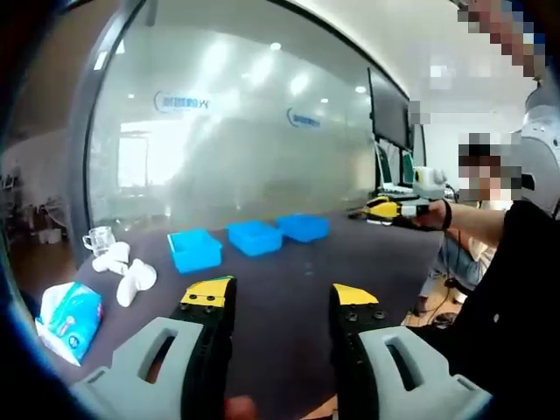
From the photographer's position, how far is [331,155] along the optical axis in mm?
1113

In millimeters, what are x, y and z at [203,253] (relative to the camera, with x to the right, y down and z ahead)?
(-184, 112, 380)

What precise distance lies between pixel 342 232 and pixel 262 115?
629 millimetres

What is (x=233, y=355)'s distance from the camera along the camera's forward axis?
0.162 meters

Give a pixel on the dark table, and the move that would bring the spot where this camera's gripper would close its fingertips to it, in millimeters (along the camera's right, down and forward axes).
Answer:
[289, 262], offset (12, 95, 317)

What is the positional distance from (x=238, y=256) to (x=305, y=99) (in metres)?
0.910

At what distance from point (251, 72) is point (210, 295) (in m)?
0.948

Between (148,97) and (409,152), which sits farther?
(409,152)

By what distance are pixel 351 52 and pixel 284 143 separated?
1.236m

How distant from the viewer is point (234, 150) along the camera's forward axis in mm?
753

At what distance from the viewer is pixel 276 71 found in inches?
31.57

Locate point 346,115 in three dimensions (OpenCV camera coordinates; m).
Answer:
(0.435, -0.627, 1.174)

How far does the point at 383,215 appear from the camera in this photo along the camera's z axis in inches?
13.48

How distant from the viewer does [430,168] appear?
0.306m

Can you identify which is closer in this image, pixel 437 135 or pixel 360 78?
pixel 360 78

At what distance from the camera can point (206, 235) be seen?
497 mm

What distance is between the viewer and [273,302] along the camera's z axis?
283 mm

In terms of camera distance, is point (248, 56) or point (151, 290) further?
point (248, 56)
